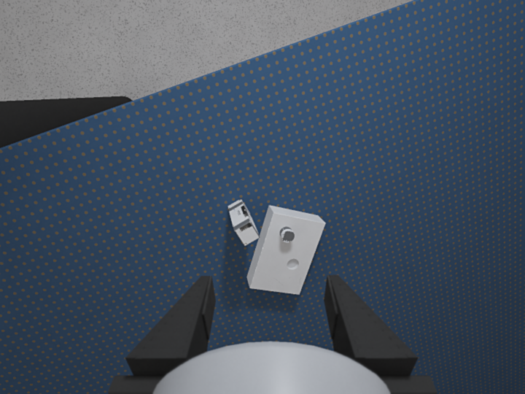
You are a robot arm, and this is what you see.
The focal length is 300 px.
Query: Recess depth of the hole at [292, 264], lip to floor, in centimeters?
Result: About 0.5 centimeters
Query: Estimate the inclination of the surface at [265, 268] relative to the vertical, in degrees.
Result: About 90 deg
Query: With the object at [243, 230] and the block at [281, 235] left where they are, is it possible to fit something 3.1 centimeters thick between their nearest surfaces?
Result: No
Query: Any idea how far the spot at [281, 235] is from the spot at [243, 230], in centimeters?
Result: About 6.7 centimeters
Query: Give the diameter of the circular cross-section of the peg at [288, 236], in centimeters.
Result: About 1.6 centimeters
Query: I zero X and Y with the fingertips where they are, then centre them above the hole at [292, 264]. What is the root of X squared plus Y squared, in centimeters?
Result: About 14.3 centimeters
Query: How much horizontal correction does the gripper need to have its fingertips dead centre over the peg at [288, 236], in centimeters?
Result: About 10.0 centimeters
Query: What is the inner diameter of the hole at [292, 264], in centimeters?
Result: About 1.6 centimeters
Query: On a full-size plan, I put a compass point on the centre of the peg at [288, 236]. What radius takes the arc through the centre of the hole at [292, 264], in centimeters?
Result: About 4.7 centimeters
